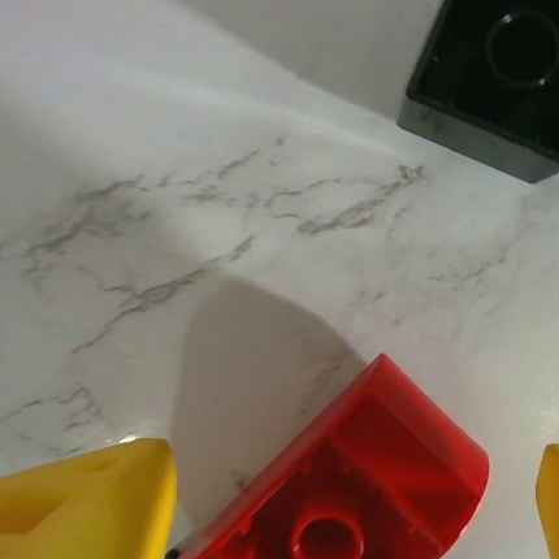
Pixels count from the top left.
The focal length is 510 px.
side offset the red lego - 4mm left.
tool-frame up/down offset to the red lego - 10mm down.
